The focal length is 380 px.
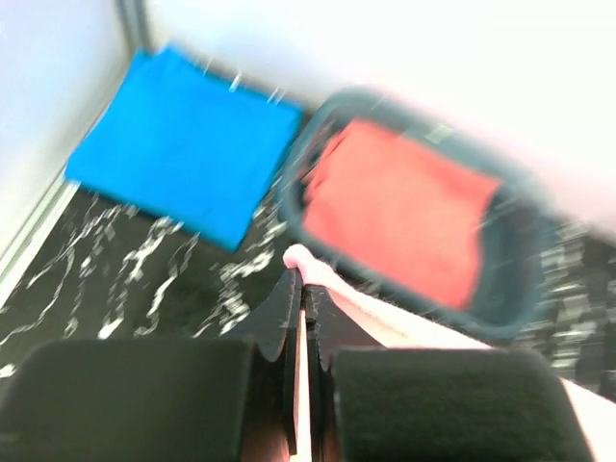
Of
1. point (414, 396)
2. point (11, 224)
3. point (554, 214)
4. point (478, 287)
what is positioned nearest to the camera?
point (414, 396)

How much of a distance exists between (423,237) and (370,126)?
176mm

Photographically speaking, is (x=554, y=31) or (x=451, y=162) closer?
(x=554, y=31)

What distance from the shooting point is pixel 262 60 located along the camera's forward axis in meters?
0.53

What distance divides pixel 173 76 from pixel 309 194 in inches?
9.98

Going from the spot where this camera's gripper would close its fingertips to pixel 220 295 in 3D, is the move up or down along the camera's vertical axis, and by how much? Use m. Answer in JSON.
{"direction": "down", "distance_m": 0.056}

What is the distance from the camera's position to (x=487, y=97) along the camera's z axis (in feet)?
1.55

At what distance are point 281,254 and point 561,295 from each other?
17.62 inches

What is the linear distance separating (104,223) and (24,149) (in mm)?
112

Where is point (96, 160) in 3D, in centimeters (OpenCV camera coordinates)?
(-26.1, -9.1, 45.6)

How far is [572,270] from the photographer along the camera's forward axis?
60.6 cm

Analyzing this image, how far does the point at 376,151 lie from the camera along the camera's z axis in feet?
1.77

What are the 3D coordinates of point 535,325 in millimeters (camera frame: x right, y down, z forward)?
(337, 136, 554)

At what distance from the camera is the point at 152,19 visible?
1.696ft

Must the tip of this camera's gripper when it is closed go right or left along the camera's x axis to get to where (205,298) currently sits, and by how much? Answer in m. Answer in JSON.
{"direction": "left", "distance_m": 0.124}

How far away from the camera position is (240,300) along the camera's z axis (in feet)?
1.52

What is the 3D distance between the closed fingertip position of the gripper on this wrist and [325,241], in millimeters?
334

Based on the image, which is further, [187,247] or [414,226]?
[414,226]

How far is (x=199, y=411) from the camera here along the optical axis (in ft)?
0.12

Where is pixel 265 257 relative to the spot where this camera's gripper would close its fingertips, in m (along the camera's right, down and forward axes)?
(-0.056, 0.011, 0.341)

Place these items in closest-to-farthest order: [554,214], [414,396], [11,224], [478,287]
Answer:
[414,396] → [11,224] → [478,287] → [554,214]

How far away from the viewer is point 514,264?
1.752 ft

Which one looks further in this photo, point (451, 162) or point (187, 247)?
point (451, 162)

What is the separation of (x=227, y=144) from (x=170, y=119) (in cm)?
8.2

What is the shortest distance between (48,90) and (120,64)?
0.15m

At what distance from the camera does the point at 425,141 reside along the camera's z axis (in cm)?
54.5

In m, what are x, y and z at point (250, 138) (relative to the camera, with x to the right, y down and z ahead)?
(-0.080, -0.131, 0.511)
